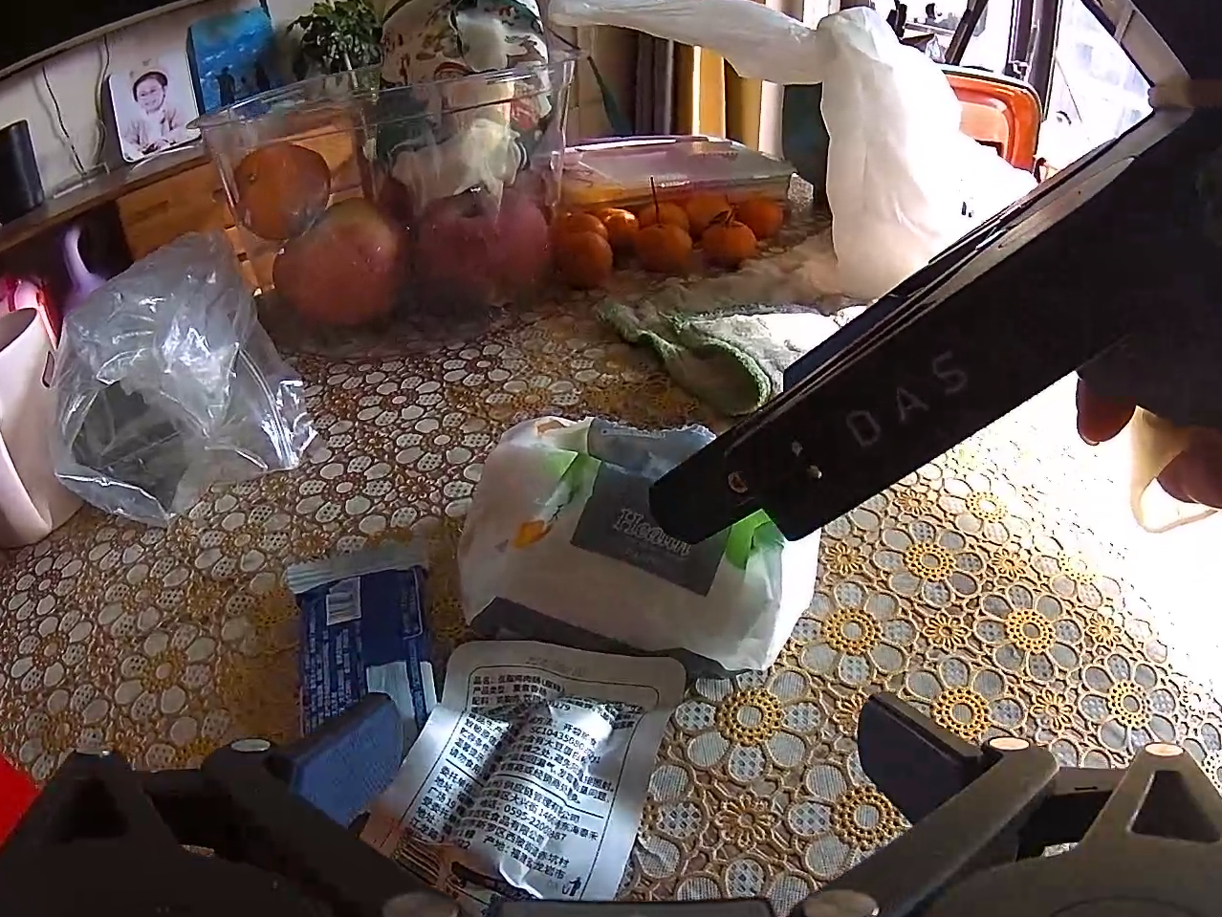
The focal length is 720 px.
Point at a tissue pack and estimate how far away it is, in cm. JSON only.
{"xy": [628, 588], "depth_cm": 21.8}
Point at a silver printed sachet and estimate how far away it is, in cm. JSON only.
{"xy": [524, 791], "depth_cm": 16.7}
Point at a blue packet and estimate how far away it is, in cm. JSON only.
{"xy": [366, 632], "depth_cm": 21.1}
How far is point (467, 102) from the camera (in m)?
0.323
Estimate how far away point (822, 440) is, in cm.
11.9
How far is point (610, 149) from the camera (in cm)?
50.1
